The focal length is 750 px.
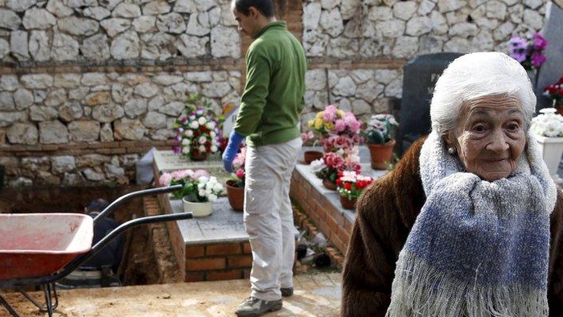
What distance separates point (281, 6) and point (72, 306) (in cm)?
573

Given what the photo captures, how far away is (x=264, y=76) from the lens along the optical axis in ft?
15.8

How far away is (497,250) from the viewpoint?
6.96 feet

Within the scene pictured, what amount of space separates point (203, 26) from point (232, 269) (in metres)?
4.63

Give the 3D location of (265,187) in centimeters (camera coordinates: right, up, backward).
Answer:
(-11, -20, -497)

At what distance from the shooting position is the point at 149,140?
9.91m

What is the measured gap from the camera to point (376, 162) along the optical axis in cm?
803

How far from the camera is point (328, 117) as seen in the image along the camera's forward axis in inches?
301

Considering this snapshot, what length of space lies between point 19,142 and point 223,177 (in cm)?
329

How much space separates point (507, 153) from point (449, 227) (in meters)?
0.30

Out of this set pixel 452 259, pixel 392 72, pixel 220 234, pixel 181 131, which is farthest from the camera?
pixel 392 72

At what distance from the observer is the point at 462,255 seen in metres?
2.13

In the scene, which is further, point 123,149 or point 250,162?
point 123,149

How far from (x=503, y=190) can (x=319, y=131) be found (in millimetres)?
5705

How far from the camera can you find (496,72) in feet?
7.28

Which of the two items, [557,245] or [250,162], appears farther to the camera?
[250,162]

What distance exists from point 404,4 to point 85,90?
175 inches

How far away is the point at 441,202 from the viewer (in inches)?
83.1

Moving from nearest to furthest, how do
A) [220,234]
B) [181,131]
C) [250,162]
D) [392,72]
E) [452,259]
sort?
[452,259]
[250,162]
[220,234]
[181,131]
[392,72]

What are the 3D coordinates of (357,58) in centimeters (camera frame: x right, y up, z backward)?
(105, 138, -1037)

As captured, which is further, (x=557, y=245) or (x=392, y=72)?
(x=392, y=72)

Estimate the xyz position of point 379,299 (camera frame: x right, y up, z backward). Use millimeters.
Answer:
(305, -440, -2317)

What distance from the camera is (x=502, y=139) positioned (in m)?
2.16
